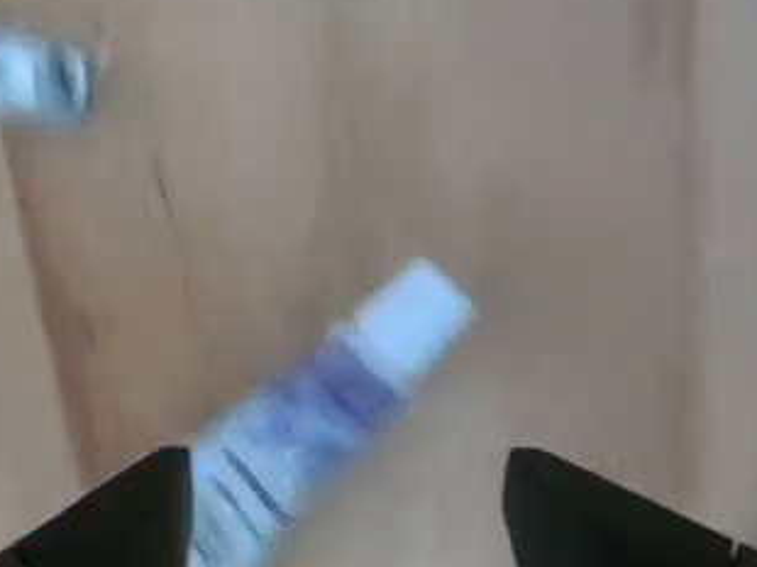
1. Compared with the white cap at (413, 316), which side is the small white tube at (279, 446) on in the image, left or right? Return JSON.
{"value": "left"}
2. Robot gripper fingers open to 0.054 meters: is the white cap at (413, 316) narrow enough to fit between them? Return JSON.
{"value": true}
3. Toward the white cap at (413, 316) in the image: is the small white tube moved up or down? Return JSON.
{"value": "up"}
